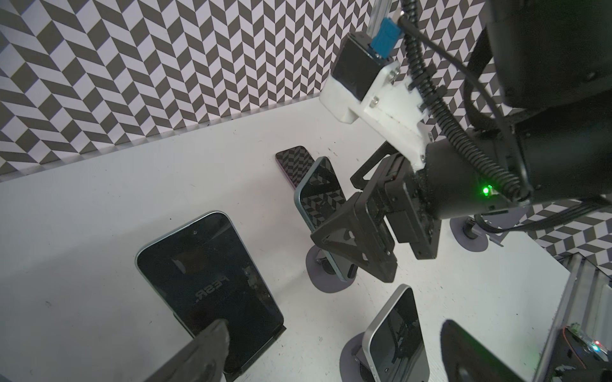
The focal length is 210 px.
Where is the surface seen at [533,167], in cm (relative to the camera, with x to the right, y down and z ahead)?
(11.1, -2.2, 11.7)

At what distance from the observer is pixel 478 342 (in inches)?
2.89

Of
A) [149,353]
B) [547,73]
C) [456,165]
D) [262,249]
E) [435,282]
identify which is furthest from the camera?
[435,282]

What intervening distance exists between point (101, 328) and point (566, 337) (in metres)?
0.699

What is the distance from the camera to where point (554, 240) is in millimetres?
509

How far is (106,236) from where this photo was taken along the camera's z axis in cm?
31.1

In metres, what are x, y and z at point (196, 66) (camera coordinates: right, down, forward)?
(-0.251, -0.253, 0.405)

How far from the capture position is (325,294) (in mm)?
331

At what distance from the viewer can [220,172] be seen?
408mm

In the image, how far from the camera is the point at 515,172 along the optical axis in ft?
0.398

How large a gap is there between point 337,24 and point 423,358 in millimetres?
661

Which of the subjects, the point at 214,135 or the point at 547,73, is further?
the point at 214,135

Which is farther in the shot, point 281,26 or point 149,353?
point 281,26

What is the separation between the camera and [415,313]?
21.7 cm

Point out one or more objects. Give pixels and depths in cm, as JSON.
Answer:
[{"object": "round-footed stand", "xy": [318, 279], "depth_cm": 34.0}]

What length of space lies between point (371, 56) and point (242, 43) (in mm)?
421

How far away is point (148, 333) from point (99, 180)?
0.257 metres

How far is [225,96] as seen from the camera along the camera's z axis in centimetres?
47.8
